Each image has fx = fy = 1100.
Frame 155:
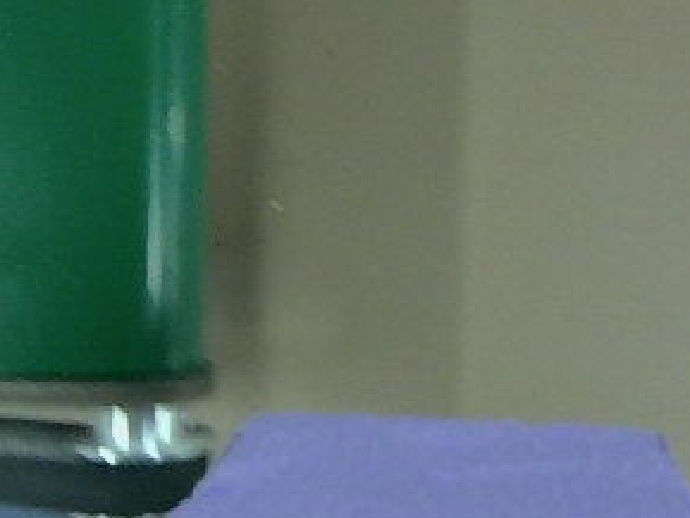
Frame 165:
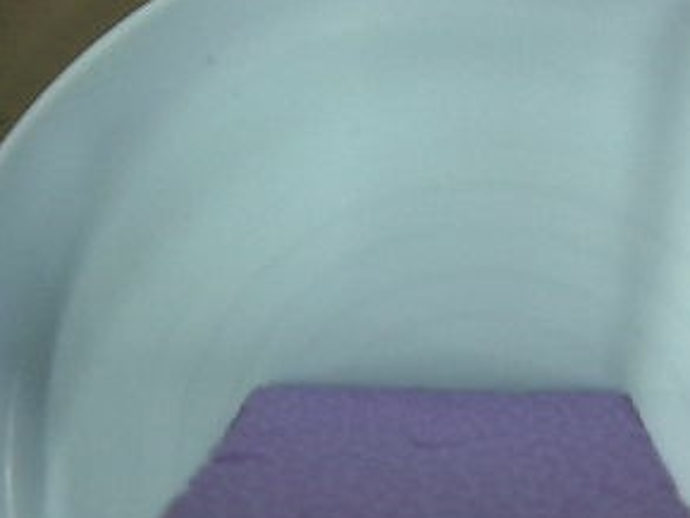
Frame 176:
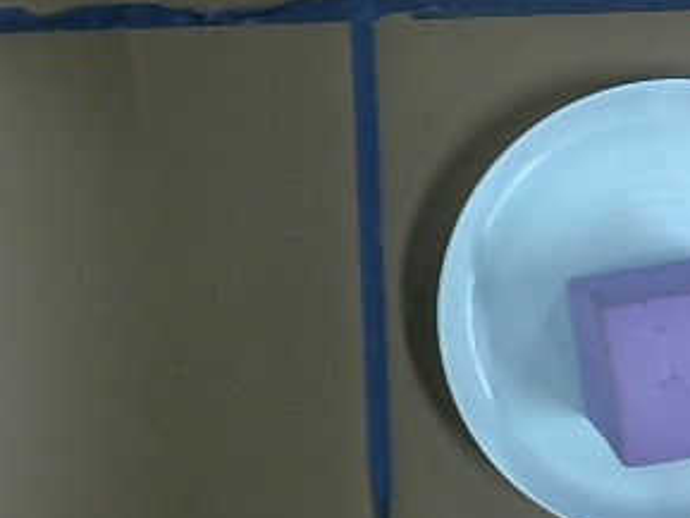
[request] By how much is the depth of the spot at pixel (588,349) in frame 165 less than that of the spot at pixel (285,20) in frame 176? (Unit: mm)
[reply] 266 millimetres
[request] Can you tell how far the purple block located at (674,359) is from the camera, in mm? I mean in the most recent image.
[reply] 404 millimetres
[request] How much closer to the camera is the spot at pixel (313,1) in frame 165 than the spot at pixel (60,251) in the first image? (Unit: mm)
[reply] 54 millimetres
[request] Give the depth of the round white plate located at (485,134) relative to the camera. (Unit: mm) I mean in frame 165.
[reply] 180 millimetres
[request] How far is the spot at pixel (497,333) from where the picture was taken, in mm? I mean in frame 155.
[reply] 271 millimetres
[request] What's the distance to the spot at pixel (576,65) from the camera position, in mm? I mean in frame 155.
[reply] 263 millimetres
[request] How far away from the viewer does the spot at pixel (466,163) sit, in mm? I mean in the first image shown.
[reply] 267 millimetres
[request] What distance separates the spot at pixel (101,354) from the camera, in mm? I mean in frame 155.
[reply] 233 millimetres
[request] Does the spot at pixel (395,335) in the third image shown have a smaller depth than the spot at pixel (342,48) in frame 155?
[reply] no
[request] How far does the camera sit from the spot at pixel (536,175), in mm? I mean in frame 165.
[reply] 180 millimetres
